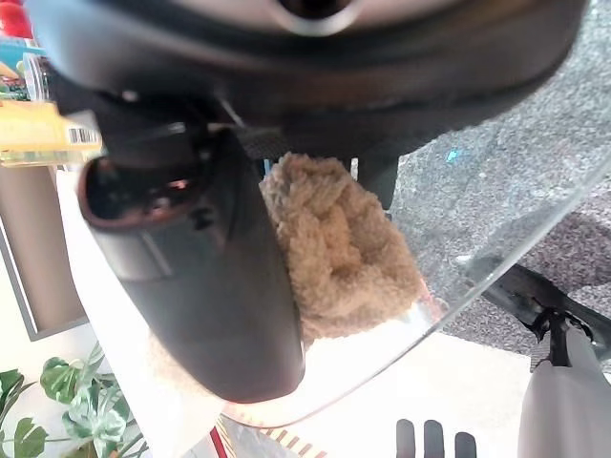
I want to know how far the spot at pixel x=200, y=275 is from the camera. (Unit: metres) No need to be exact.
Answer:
Estimated at 0.06 metres.
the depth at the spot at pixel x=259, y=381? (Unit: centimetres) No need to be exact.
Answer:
9 centimetres.
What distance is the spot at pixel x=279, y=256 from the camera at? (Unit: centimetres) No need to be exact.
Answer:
That's 8 centimetres.
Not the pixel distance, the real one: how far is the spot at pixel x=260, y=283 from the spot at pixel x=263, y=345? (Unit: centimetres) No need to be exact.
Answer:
Around 2 centimetres.
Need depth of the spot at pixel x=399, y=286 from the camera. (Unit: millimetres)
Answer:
89 millimetres.
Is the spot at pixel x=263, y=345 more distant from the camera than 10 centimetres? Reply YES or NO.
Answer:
NO
